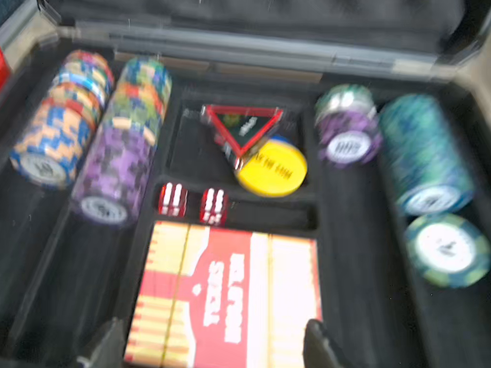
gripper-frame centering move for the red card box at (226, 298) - right by 7 mm and down by 50 mm
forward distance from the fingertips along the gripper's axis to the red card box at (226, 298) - 52 mm
